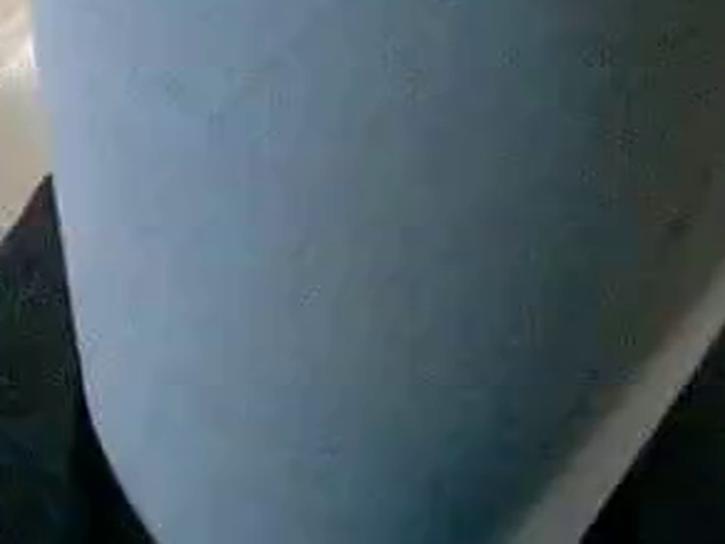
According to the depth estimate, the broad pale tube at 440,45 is 4 cm from the camera.
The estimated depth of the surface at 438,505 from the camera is 6 cm.
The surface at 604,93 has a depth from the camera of 4 cm.
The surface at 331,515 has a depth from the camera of 6 cm.
